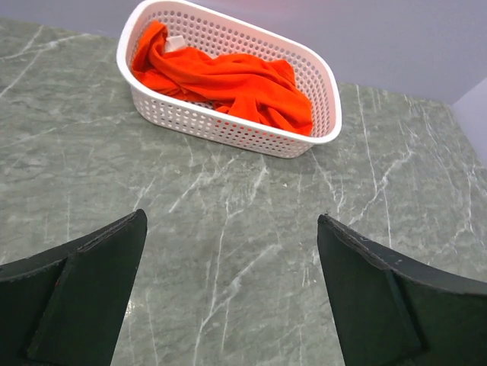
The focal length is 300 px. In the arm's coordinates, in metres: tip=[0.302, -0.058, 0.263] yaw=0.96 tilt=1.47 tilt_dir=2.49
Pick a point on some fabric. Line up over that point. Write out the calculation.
Fabric: pixel (249, 88)
Spot straight below the gripper: (166, 309)
Error right in the picture ≈ 0.074 m
Error up in the picture ≈ 0.332 m
Picture right, in the arm's axes = (cos(yaw), sin(yaw)) = (cos(0.96), sin(0.96)) = (0.574, 0.819)
Picture up, in the arm's axes = (-sin(yaw), cos(yaw)) = (-0.819, 0.574)
Move = error right · picture right + error up · picture up = 0.074 · (0.574, 0.819) + 0.332 · (-0.819, 0.574) = (-0.229, 0.251) m
New position = tip + move = (0.302, -0.058) + (-0.229, 0.251) = (0.073, 0.193) m
Length of the move = √((-0.229)² + 0.251²) = 0.340 m
Lined up before the move (within 0.02 m)? 0.340 ≥ 0.02, so no
